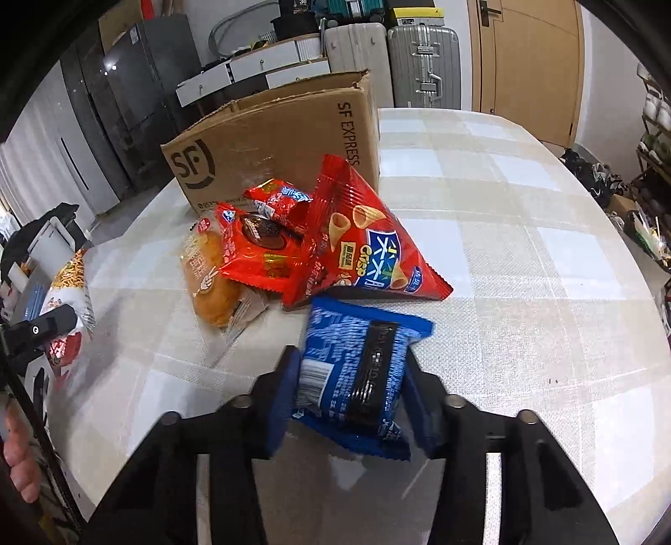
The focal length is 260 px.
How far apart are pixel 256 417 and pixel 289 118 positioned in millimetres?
177

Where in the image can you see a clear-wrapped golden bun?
[209,289]

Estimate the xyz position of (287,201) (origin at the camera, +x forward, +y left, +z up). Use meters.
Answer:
(0.154, 0.038, 0.057)

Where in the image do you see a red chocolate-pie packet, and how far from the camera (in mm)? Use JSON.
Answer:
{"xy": [263, 247], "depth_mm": 140}

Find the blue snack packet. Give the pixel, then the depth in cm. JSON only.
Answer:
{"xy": [360, 369], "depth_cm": 10.1}

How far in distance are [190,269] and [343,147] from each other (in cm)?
13.6

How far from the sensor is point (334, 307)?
127 mm

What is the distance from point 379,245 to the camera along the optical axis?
0.370 feet

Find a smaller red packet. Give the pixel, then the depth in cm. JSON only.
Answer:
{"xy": [278, 199], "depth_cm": 16.0}

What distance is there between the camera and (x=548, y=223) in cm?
17.0

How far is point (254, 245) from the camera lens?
13.6cm

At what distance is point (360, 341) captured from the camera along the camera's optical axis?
4.33 inches

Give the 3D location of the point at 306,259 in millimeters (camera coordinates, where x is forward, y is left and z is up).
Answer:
(126, 20, 15)

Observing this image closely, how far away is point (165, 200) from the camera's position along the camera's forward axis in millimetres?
339

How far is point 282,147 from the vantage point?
0.167 metres

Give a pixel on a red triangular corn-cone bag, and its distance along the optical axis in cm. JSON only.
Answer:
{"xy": [373, 247], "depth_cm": 11.2}

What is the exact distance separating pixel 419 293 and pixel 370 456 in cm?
8.5

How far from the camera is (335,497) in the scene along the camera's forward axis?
88mm

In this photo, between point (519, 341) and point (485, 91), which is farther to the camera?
point (485, 91)

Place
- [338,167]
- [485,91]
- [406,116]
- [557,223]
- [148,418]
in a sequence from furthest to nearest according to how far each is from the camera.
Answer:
1. [485,91]
2. [406,116]
3. [557,223]
4. [148,418]
5. [338,167]

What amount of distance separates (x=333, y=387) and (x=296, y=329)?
5.4 centimetres

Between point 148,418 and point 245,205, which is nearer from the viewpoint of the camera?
point 148,418
